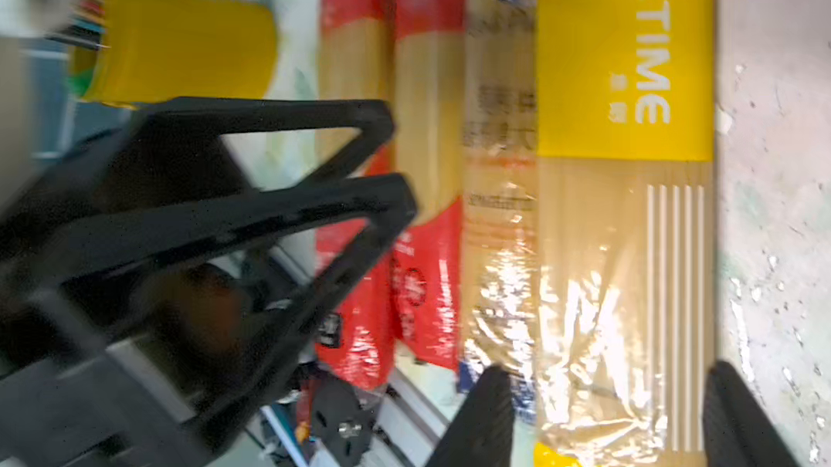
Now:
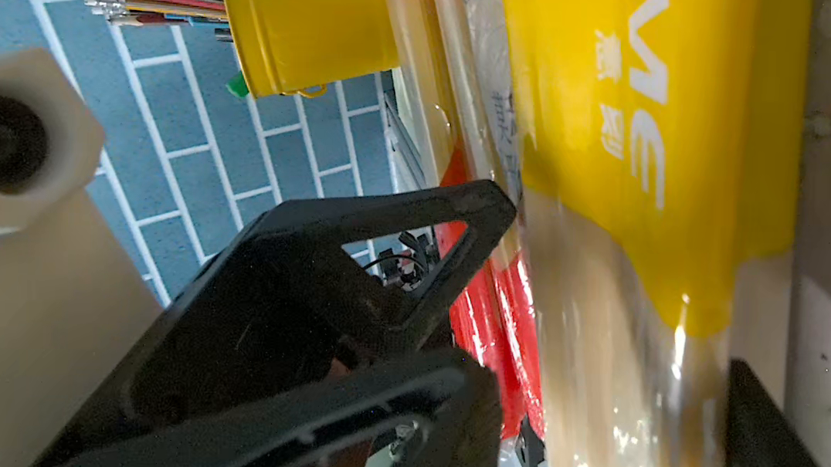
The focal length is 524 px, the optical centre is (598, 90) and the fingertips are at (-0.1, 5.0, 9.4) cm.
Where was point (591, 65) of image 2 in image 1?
[604, 84]
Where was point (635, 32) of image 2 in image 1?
[643, 69]
